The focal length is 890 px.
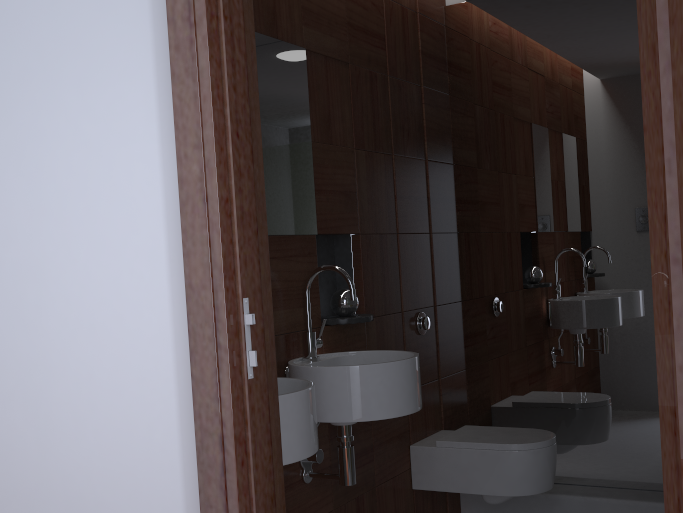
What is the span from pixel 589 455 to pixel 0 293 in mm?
2813

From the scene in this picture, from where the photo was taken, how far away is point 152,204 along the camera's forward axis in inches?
62.8

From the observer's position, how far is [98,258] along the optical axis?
167 cm

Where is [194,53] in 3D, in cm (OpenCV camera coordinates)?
(-24, -34, 147)

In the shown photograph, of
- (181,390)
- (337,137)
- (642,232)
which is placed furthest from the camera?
(642,232)

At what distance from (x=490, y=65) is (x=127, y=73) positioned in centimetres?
268

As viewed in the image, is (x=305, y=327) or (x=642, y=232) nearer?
(x=305, y=327)

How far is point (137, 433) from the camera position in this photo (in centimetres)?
163

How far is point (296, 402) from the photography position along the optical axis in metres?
2.12

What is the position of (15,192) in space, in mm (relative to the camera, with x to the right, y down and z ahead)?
(-654, -128, 1774)

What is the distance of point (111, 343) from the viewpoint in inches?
65.2

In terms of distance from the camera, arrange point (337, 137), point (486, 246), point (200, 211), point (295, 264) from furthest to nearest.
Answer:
point (486, 246)
point (337, 137)
point (295, 264)
point (200, 211)

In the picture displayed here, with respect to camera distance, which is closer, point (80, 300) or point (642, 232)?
point (80, 300)

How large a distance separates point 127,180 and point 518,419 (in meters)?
2.79

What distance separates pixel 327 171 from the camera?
124 inches

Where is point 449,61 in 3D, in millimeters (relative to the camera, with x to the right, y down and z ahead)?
(496, -897, 4116)

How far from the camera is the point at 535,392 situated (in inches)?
156

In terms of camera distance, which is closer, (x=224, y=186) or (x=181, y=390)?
(x=224, y=186)

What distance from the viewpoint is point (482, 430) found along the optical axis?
12.0ft

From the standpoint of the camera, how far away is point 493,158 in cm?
402

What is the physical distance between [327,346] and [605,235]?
56.3 inches

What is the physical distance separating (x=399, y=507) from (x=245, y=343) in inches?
86.4

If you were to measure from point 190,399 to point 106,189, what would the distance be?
42 cm
